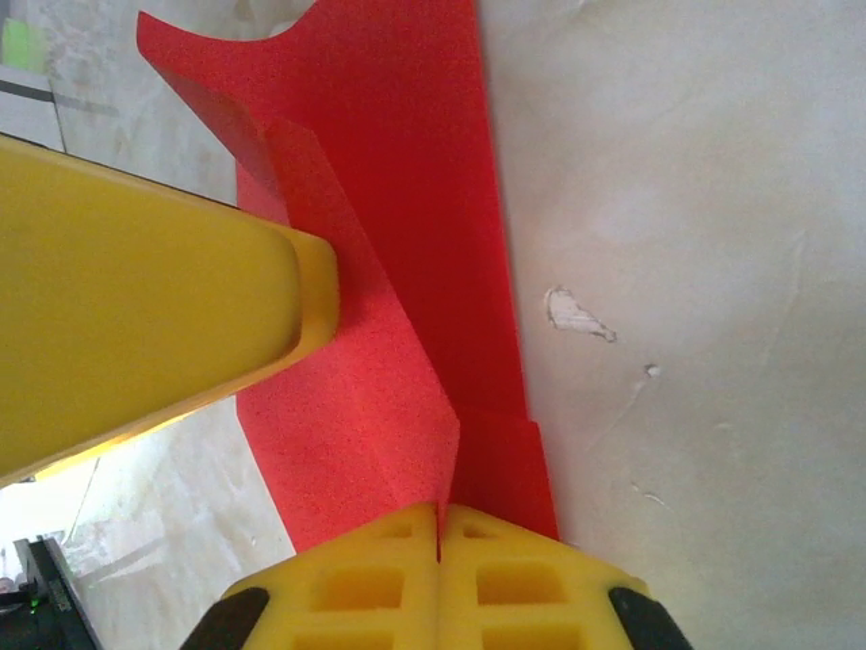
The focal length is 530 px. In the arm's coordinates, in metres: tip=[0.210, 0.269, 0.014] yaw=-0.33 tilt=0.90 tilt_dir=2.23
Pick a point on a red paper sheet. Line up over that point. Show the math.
Red paper sheet: at (393, 271)
Spot straight below the gripper: (461, 523)
Offset right in the image ≈ -0.012 m
Offset up in the image ≈ 0.047 m
Image right, in the arm's axes = (cos(yaw), sin(yaw)) = (cos(-0.33), sin(-0.33)) = (0.946, -0.324)
Image up, in the arm's axes = (-sin(yaw), cos(yaw)) = (0.324, 0.946)
Move = offset right · image right + offset up · image up = -0.012 · (0.946, -0.324) + 0.047 · (0.324, 0.946) = (0.004, 0.048) m
New position = tip + move = (0.210, 0.269) + (0.004, 0.048) = (0.214, 0.317) m
Length of the move = √(0.004² + 0.048²) = 0.048 m
Lined up to begin with (within 0.02 m)? 0.048 ≥ 0.02, so no
